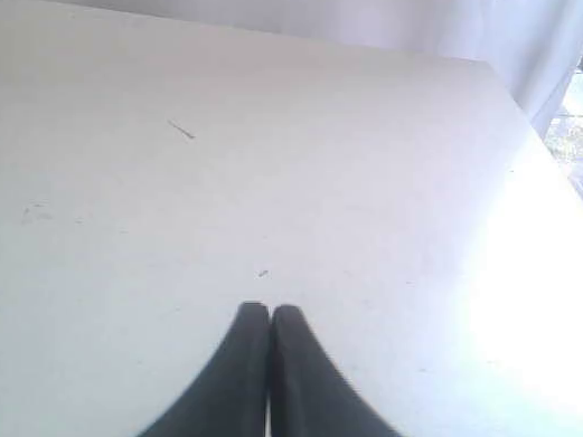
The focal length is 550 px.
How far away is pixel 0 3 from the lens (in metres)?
0.637

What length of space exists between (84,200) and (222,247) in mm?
104

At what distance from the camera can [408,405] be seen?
280 mm

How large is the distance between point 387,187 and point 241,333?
0.337 m

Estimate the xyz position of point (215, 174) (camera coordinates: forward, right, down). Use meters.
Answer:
(0.413, -0.058, -0.033)

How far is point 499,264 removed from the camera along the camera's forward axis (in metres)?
0.369

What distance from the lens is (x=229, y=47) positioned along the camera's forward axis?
60.3 cm

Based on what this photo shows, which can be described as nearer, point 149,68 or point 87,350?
point 87,350

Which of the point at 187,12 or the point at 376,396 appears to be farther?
the point at 187,12

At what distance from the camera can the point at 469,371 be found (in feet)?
0.985

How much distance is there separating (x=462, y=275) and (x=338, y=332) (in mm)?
98

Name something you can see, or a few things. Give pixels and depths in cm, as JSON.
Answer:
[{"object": "thin dark scratch", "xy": [180, 130], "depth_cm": 45.7}]

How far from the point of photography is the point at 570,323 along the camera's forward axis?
335 millimetres

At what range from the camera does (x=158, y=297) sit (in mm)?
315

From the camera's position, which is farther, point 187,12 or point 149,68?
point 187,12

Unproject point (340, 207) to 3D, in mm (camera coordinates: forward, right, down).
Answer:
(398, 35, -8)

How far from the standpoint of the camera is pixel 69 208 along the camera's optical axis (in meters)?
0.367

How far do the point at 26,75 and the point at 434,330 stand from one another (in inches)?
16.74
